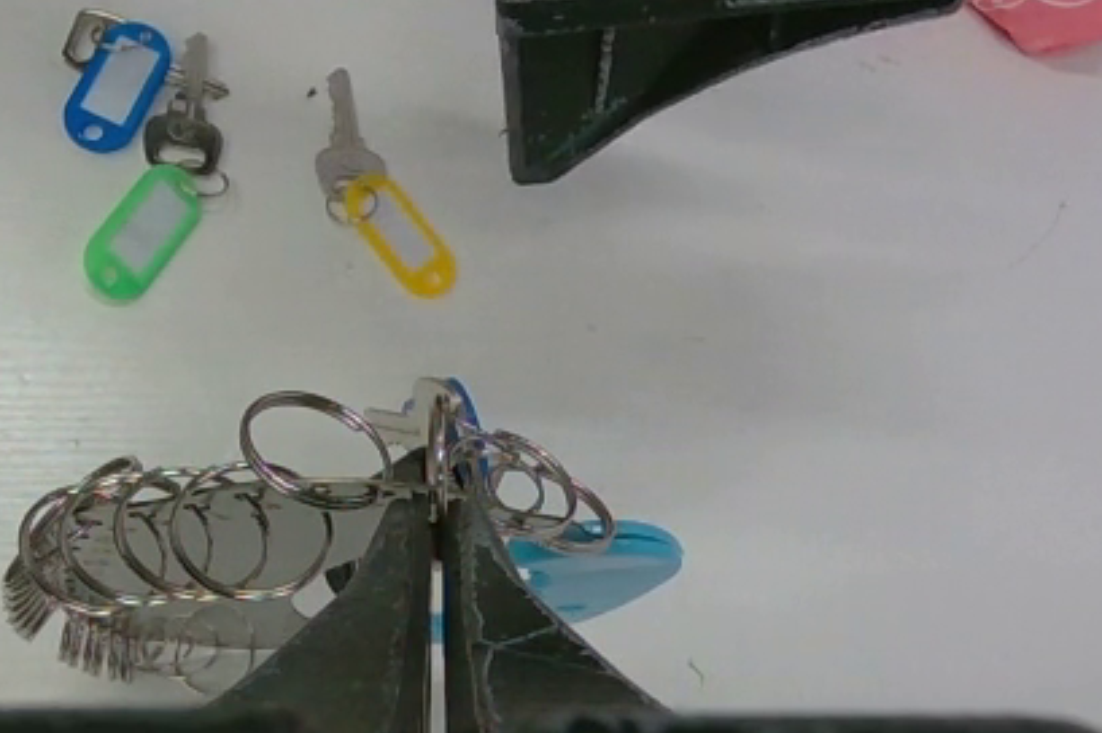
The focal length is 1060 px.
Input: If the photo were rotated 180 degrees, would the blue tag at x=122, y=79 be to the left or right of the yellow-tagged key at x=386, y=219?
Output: Right.
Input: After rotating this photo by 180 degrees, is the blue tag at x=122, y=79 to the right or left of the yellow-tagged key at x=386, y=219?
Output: Right.
